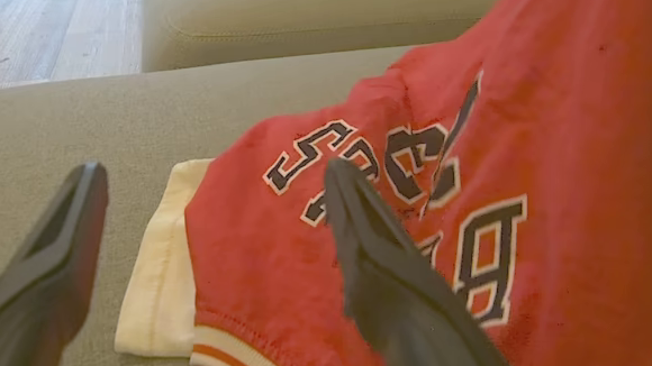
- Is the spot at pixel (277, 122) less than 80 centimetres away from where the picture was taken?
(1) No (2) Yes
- (2) Yes
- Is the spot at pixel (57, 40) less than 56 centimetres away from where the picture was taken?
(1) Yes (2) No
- (2) No
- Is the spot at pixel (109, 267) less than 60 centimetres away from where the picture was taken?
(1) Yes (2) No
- (1) Yes
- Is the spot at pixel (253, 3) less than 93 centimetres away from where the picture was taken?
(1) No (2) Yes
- (2) Yes
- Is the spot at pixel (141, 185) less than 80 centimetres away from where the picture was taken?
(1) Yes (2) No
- (1) Yes
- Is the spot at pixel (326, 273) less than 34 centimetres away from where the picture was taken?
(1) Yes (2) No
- (1) Yes
